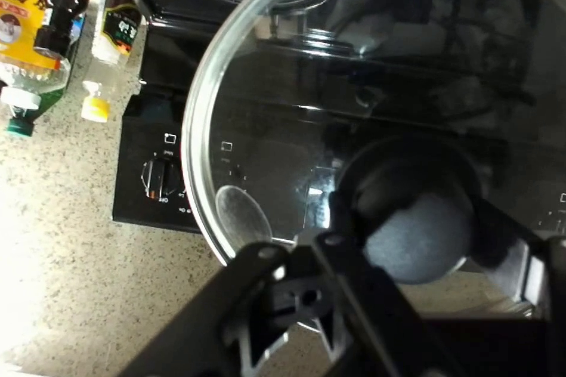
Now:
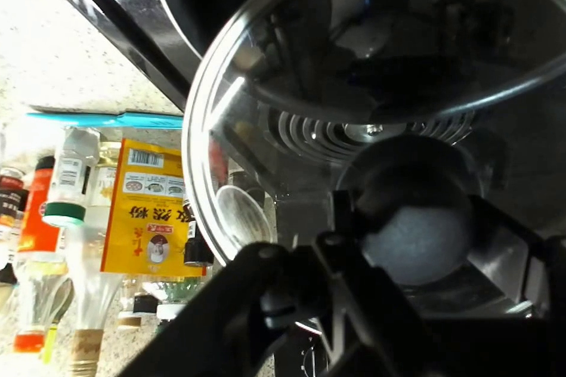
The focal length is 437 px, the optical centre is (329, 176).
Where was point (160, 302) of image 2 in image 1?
[6, 85]
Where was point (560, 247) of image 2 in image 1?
on the gripper
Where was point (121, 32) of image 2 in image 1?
out of view
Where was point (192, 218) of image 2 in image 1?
[49, 6]
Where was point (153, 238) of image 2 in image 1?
[4, 16]
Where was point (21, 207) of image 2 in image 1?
out of view
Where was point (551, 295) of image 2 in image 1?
on the gripper
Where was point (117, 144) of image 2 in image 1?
out of view
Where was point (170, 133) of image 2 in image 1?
out of view
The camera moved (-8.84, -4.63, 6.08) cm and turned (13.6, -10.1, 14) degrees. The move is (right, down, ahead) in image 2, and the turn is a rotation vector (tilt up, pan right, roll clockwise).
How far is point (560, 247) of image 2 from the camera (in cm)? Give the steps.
Same point in image 1: it moves with the camera, so can't triangulate
Estimated depth ≈ 12.1 cm
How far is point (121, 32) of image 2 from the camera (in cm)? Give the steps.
Same point in image 1: out of view, so can't triangulate
Estimated depth ≈ 30.0 cm
